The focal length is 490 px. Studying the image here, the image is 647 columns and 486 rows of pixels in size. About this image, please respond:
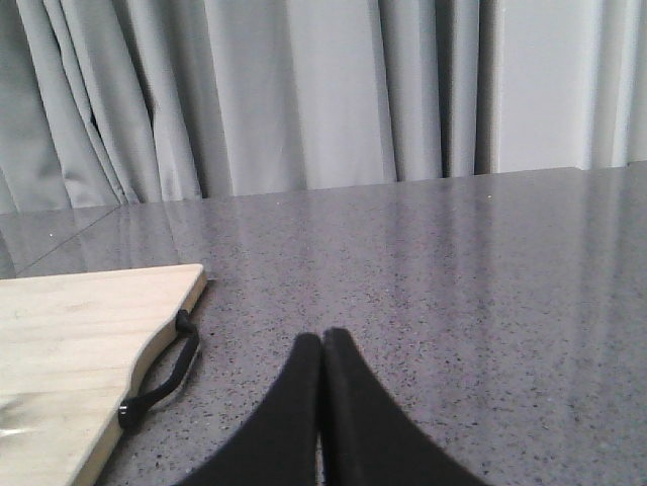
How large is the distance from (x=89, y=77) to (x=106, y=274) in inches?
14.63

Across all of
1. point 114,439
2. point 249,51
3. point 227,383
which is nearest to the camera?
point 114,439

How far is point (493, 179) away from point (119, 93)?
540 mm

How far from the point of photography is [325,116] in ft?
2.350

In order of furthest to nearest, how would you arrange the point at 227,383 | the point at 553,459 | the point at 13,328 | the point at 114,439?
1. the point at 13,328
2. the point at 227,383
3. the point at 114,439
4. the point at 553,459

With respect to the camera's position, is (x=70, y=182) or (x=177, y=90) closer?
(x=177, y=90)

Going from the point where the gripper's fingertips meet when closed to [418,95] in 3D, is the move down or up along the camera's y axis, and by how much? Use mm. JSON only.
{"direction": "up", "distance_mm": 223}

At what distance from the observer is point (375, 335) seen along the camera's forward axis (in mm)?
329

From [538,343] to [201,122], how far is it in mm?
569

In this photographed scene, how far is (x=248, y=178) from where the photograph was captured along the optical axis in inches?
29.01

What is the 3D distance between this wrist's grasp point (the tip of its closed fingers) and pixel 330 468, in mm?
33

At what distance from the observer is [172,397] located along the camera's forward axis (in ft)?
0.940

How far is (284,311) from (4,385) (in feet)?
0.586

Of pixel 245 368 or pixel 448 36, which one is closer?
pixel 245 368

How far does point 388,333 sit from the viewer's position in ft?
1.085

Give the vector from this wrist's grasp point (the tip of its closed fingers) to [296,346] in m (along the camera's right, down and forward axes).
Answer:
(-0.007, -0.007, -0.010)

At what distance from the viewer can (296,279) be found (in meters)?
0.429

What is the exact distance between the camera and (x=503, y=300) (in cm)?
36.0

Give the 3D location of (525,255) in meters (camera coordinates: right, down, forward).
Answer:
(0.172, 0.020, 0.433)

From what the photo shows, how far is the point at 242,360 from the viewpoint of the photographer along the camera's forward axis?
31.6 centimetres

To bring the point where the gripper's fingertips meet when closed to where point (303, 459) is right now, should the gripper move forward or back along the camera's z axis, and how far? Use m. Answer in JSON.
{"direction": "back", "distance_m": 0.047}

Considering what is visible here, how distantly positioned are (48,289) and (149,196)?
1.174 ft

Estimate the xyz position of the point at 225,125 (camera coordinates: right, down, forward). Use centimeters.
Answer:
(-14.4, -15.2, 70.6)

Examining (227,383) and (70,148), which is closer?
(227,383)

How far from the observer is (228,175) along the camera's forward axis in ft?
2.449

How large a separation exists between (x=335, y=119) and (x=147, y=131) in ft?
0.905

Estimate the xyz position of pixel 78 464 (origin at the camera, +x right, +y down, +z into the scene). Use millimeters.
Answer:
(-109, 101, 218)
